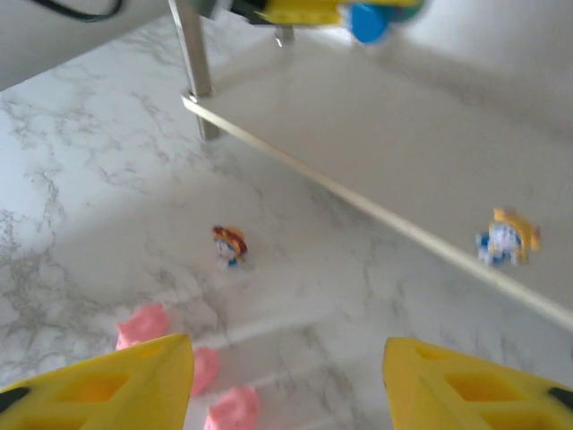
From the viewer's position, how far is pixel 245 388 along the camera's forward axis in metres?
0.274

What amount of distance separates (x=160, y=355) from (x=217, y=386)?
239 millimetres

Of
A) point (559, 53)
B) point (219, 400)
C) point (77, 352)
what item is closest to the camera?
point (219, 400)

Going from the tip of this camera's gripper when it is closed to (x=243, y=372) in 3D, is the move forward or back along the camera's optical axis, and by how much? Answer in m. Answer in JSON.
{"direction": "forward", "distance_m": 0.204}

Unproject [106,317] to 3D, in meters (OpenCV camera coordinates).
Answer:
(-0.164, 0.091, 0.319)

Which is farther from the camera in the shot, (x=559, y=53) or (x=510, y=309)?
(x=559, y=53)

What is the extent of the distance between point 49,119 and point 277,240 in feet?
1.183

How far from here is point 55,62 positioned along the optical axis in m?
0.609

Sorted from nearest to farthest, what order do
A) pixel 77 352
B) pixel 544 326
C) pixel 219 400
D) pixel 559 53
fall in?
pixel 219 400 < pixel 77 352 < pixel 544 326 < pixel 559 53

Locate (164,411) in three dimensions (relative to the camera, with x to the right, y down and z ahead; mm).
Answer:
(-26, 41, 74)

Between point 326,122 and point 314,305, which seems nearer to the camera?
point 314,305

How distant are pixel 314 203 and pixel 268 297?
0.124m

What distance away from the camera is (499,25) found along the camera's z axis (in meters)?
0.447

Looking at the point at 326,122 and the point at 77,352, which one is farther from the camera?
the point at 326,122

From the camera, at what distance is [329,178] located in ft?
1.111

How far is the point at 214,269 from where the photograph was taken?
35.1 cm

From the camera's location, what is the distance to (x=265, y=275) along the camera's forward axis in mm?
349

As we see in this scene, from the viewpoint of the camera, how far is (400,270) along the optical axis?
356 mm

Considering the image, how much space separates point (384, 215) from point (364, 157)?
69 millimetres

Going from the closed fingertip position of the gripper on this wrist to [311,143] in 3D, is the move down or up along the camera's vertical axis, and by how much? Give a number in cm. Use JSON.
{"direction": "up", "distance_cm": 11.3}

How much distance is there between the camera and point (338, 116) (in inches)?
15.40

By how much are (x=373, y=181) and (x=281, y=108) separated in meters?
0.137

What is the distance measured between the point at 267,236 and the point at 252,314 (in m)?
0.087

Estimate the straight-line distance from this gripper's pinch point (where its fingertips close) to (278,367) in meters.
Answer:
0.226

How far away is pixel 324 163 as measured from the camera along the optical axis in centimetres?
34.9

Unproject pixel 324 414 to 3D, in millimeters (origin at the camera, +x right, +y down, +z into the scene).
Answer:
(31, 157, 280)

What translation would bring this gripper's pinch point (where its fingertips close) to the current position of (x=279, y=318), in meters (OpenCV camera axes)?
(-0.007, 0.056, 0.231)
